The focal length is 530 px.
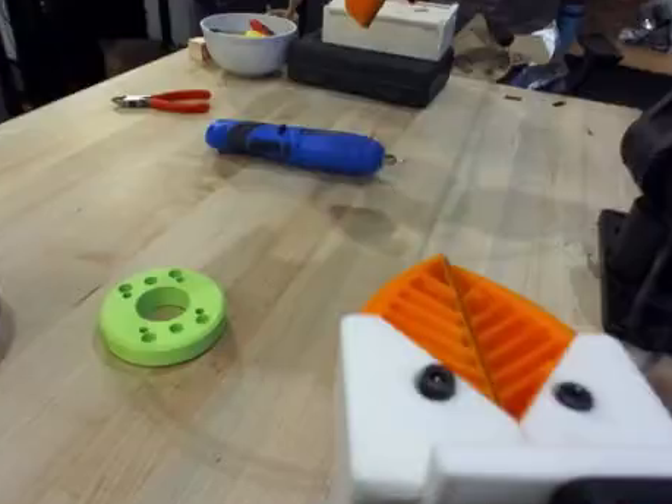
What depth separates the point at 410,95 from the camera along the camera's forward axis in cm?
78.9

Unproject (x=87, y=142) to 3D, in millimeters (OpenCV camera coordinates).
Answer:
(-297, -130, 627)

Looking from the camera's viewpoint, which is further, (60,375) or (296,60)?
(296,60)

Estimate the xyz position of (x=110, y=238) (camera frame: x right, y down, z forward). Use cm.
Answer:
(-20.4, -1.3, 47.4)

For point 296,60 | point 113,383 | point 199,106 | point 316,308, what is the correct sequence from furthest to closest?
point 296,60, point 199,106, point 316,308, point 113,383

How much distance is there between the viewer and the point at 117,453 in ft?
1.00

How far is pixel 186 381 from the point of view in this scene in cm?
35.2

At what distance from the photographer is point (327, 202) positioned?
1.822ft

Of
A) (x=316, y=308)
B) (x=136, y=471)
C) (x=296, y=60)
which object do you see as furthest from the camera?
(x=296, y=60)

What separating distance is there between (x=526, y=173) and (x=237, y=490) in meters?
0.51

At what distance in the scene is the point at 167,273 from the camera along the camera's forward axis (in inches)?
16.15

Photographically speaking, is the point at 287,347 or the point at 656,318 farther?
the point at 656,318

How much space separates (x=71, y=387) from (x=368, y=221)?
304mm

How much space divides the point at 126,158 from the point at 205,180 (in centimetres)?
10.5

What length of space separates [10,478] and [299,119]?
1.826ft

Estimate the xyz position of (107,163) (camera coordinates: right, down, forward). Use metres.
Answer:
(-0.257, -0.099, 0.590)

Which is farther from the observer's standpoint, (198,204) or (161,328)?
(198,204)

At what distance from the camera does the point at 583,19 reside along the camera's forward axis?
1781 mm

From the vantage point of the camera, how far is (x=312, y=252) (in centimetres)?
48.3

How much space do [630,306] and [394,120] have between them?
423 mm

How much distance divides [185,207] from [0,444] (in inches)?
10.92

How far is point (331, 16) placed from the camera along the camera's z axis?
0.81m

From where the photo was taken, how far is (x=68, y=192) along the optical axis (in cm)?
53.1
